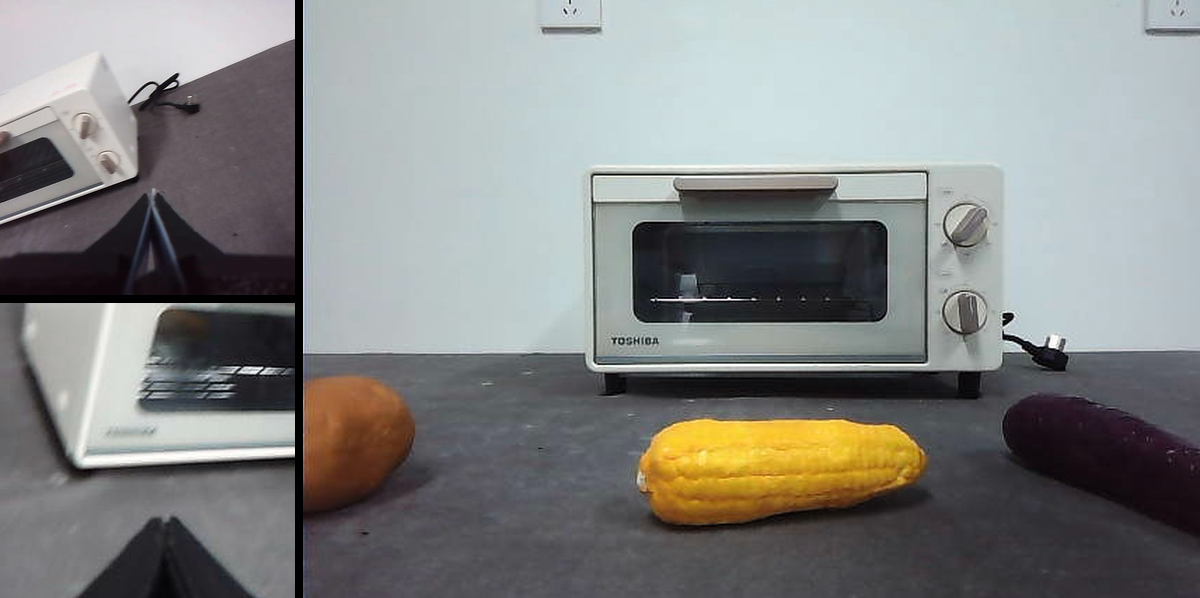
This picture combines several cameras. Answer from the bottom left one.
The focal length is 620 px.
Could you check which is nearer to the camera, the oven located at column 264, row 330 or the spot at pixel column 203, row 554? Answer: the spot at pixel column 203, row 554
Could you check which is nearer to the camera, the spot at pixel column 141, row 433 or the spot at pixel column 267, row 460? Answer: the spot at pixel column 141, row 433
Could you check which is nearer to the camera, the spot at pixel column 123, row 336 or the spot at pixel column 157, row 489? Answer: the spot at pixel column 123, row 336
